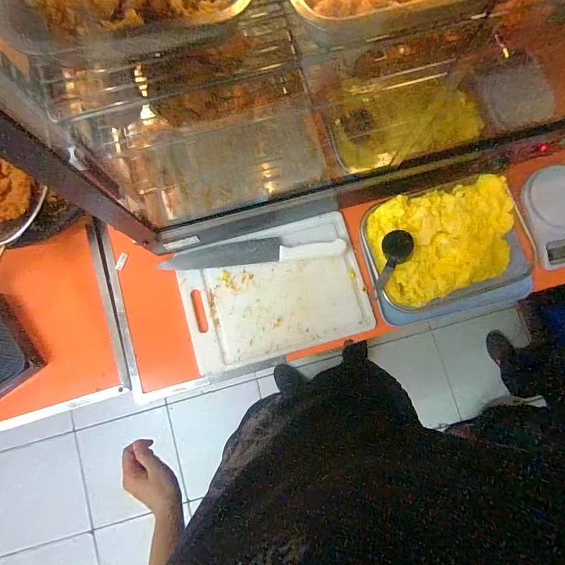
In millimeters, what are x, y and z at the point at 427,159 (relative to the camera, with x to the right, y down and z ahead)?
(267, -226, 625)

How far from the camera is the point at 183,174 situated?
0.574 meters

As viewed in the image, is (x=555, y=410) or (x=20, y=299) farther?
(x=20, y=299)

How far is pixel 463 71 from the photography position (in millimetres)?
565

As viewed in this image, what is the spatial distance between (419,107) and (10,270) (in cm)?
82.7

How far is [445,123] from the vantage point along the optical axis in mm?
599

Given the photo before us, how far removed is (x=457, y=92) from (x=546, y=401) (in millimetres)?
500

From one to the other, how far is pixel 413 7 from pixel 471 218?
44.1 centimetres

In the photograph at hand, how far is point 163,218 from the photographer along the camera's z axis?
582mm

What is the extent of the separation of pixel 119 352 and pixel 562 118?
35.60 inches

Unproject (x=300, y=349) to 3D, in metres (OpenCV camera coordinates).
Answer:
(0.035, 0.128, 0.648)

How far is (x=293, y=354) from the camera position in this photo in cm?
64.6

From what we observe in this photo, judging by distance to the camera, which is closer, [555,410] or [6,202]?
[555,410]

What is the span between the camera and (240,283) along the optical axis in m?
0.670

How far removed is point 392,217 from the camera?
62.8cm

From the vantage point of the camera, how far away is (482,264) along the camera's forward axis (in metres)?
0.628

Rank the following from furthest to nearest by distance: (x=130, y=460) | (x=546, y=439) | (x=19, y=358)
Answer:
(x=19, y=358)
(x=130, y=460)
(x=546, y=439)

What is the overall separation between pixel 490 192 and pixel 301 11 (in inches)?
20.43

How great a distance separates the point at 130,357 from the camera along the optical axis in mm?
652

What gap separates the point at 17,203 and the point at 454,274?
0.815 m

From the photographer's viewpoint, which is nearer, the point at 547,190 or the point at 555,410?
the point at 555,410

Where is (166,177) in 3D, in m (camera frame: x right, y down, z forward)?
(-0.192, -0.173, 0.560)

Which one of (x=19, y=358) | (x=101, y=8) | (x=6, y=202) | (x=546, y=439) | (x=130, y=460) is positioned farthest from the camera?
(x=19, y=358)
